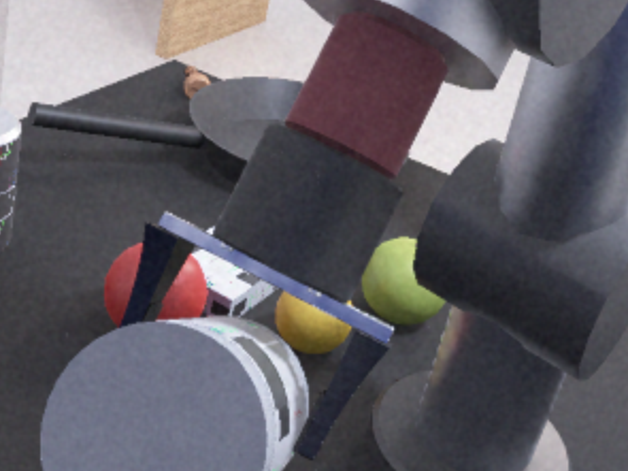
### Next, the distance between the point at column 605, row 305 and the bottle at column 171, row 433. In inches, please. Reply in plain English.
The estimated distance from the bottle at column 171, row 433 to the point at column 605, row 305 is 12.9 inches.

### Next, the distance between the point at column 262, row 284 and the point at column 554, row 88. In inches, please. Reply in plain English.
The estimated distance from the point at column 554, row 88 to the point at column 262, row 284 is 14.2 inches.

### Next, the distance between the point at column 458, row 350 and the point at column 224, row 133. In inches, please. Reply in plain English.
The estimated distance from the point at column 224, row 133 to the point at column 458, row 350 is 20.5 inches.

